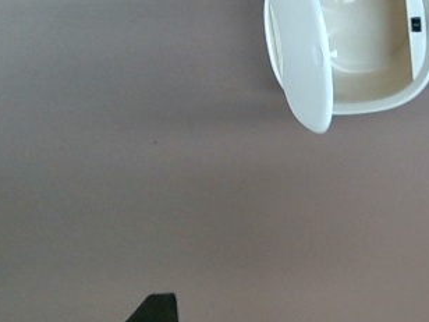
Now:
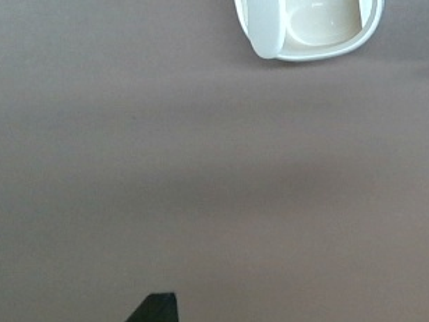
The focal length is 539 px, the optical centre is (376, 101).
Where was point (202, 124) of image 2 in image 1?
[228, 151]
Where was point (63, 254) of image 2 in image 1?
[84, 275]
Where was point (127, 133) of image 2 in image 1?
[148, 157]
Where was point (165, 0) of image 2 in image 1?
[186, 17]
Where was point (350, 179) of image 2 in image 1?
[386, 212]
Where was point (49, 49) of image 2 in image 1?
[61, 67]
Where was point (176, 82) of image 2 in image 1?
[199, 106]
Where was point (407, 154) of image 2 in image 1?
out of view
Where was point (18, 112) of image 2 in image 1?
[32, 132]
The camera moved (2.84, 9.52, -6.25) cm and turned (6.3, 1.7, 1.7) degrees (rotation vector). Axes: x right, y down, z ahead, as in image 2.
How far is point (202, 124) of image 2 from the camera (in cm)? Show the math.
Match in image 1: (228, 151)
Lens distortion: small
Corrected for the turn = (228, 151) rotated by (-6.3, -1.7, -1.7) degrees = (210, 217)
Shift in y = 217 - 124 = 93 px
Pixels from centre = 217 - 101 = 116 px
Depth = (focal length * move down - pixels from centre * move ahead) / shift = (539 * 9.52 - 116 * (-6.25)) / 93 = (5131.28 - (-725)) / 93 = 5856.28 / 93 = 63.0 cm
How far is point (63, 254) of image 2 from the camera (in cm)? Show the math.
Match in image 1: (84, 275)
Lens distortion: small
Corrected for the turn = (84, 275) rotated by (-6.3, -1.7, -1.7) degrees = (56, 356)
Shift in y = 356 - 254 = 102 px
Pixels from centre = 356 - 101 = 255 px
Depth = (focal length * move down - pixels from centre * move ahead) / shift = (539 * 9.52 - 255 * (-6.25)) / 102 = (5131.28 - (-1593.75)) / 102 = 6725.03 / 102 = 65.9 cm
